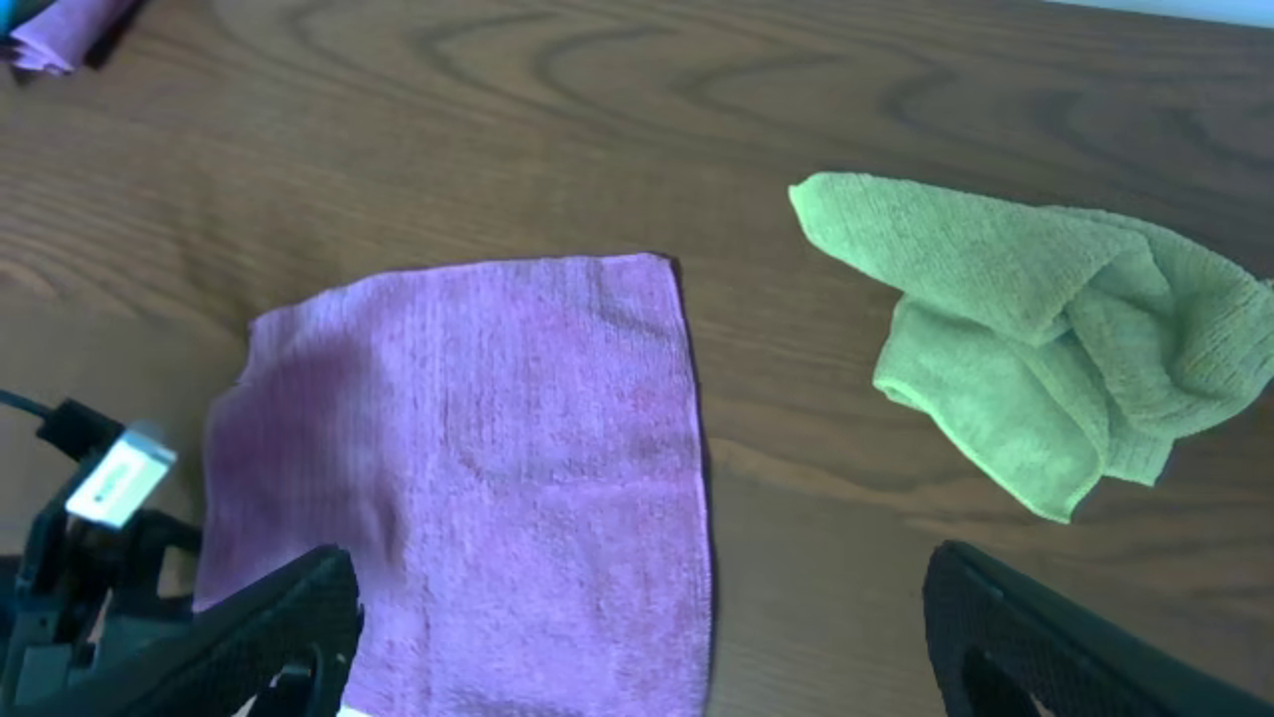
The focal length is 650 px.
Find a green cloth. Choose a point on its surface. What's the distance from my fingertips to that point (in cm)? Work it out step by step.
Where the fingertips would meet: pixel (629, 592), depth ≈ 9.5 cm
Green cloth: pixel (1077, 351), depth ≈ 34.2 cm
Forward = object depth − fingertip depth = 34.2 − 9.5 = 24.7 cm
Right of the fingertips ≈ 23.8 cm
Down from the fingertips ≈ -3.7 cm
Total distance = √(forward² + right² + down²) = √(24.7² + 23.8² + (-3.7)²) = 34.5 cm
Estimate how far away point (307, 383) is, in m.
0.42
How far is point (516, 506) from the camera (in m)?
0.38
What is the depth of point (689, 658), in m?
0.35
